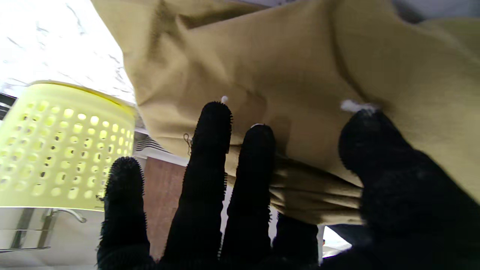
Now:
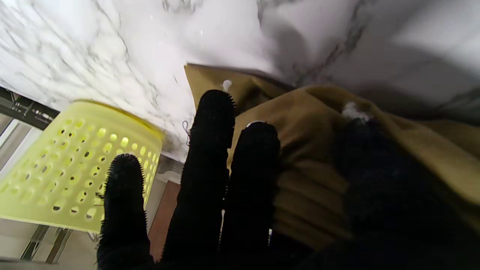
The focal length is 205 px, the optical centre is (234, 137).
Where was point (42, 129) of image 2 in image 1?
[2, 118]
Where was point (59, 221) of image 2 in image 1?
[42, 203]
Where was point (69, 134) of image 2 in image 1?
[33, 119]
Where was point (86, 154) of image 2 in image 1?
[56, 137]
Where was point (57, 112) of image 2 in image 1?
[14, 98]
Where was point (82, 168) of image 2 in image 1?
[55, 151]
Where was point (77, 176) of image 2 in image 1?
[52, 159]
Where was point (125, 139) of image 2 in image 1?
[94, 118]
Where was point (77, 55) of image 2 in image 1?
[25, 32]
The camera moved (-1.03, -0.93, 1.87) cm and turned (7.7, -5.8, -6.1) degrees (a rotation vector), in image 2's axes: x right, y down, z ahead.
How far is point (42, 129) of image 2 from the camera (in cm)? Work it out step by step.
In image 1: (2, 118)
Lens distortion: too large to triangulate
Depth ~ 42.0 cm
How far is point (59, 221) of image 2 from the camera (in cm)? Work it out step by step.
In image 1: (42, 203)
Lens distortion: small
With the camera's turn undone = (42, 203) rotated by (-7.7, 5.8, 6.1) degrees = (64, 208)
Disparity in y = 208 - 221 = -13 px
Pixels from centre = 208 - 137 = 71 px
Depth = (focal length * move down - pixels from centre * move ahead) / disparity = (205 * (-0.93) - 71 * 1.87) / (-13) = (-190.65 - 132.77) / (-13) = -323.42 / (-13) = 24.9 cm
